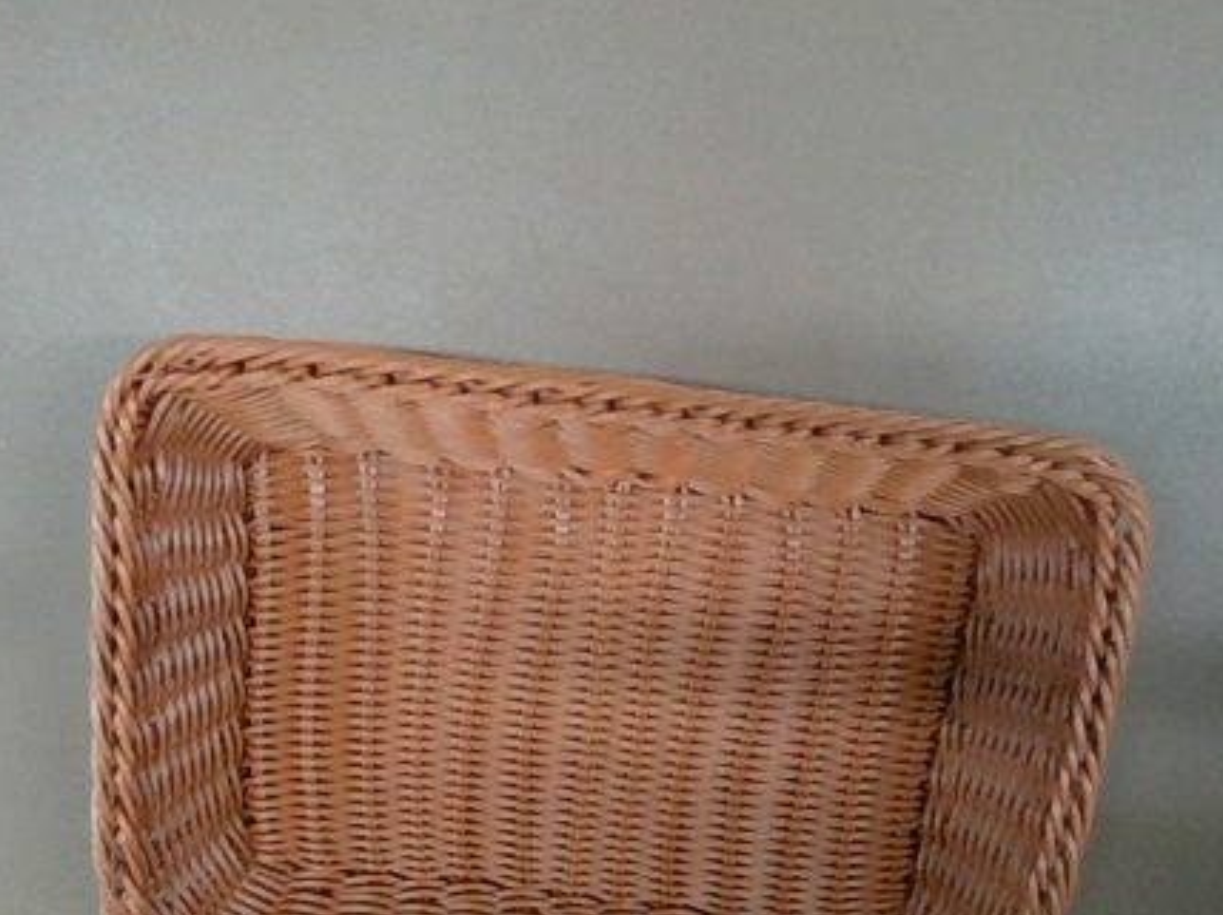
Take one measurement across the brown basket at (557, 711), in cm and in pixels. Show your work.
Real size ≈ 34.1 cm
Edge pixels: (98, 658), (1095, 772)
Size in the image = √((1095 − 98)² + (772 − 658)²) = 1003 px
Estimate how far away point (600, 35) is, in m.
0.380
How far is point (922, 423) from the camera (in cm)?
34.9
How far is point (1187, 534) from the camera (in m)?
0.418
